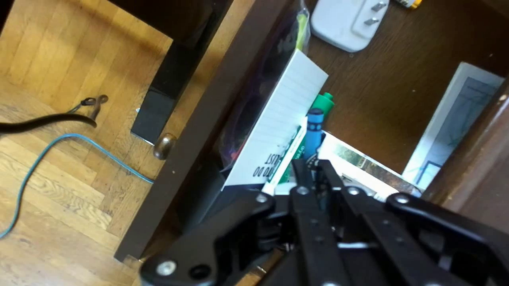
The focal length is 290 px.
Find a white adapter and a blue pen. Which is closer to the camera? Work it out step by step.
White adapter: pixel (345, 19), depth ≈ 25.5 cm
Blue pen: pixel (315, 114), depth ≈ 15.0 cm
Comparison: 15.0 < 25.5
Closer: blue pen
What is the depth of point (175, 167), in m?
0.23
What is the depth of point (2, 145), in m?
0.93
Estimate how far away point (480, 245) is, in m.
0.10
